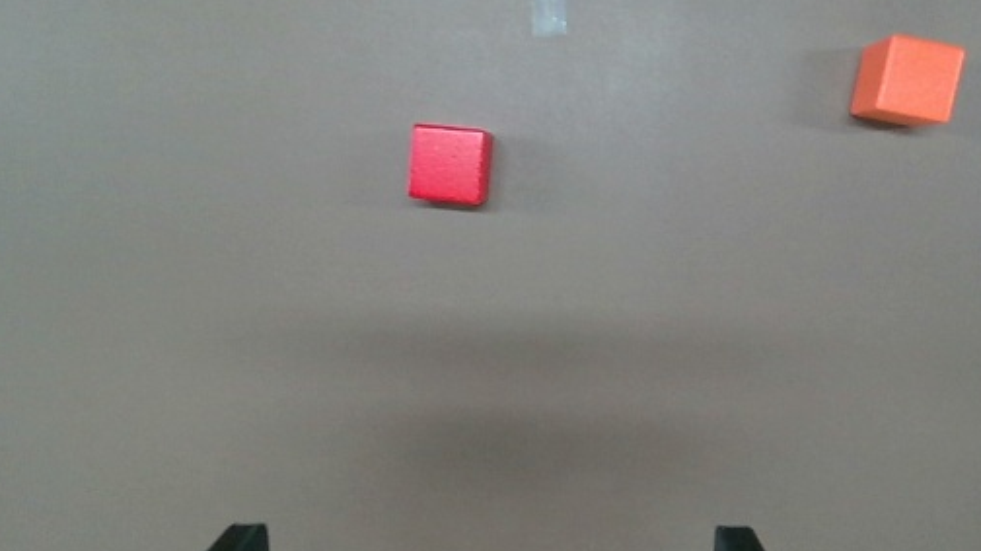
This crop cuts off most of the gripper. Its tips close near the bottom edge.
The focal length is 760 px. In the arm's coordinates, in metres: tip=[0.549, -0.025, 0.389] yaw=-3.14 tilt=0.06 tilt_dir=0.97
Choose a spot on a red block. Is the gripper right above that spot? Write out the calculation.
Red block: at (452, 164)
Going straight down, the gripper lands at: (547, 267)
Gap right in the picture ≈ -0.060 m
Gap up in the picture ≈ 0.076 m
Picture right, in the arm's axes = (cos(yaw), sin(yaw)) = (cos(-3.14), sin(-3.14)) = (-1.000, -0.002)
Picture up, in the arm's axes = (-sin(yaw), cos(yaw)) = (0.002, -1.000)
Move = gap right · picture right + gap up · picture up = -0.060 · (-1.000, -0.002) + 0.076 · (0.002, -1.000) = (0.060, -0.076) m
New position = tip + move = (0.549, -0.025) + (0.060, -0.076) = (0.609, -0.101) m
Length of the move = √(0.060² + (-0.076)²) = 0.097 m
Lined up (within 0.02 m)? 0.097 ≥ 0.02, so no
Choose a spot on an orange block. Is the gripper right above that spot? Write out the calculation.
Orange block: at (906, 78)
Going straight down, the gripper lands at: (547, 267)
Gap right in the picture ≈ 0.236 m
Gap up in the picture ≈ 0.128 m
Picture right, in the arm's axes = (cos(yaw), sin(yaw)) = (cos(-3.14), sin(-3.14)) = (-1.000, -0.002)
Picture up, in the arm's axes = (-sin(yaw), cos(yaw)) = (0.002, -1.000)
Move = gap right · picture right + gap up · picture up = 0.236 · (-1.000, -0.002) + 0.128 · (0.002, -1.000) = (-0.236, -0.128) m
New position = tip + move = (0.549, -0.025) + (-0.236, -0.128) = (0.313, -0.153) m
Length of the move = √((-0.236)² + (-0.128)²) = 0.268 m
Lined up (within 0.02 m)? 0.268 ≥ 0.02, so no
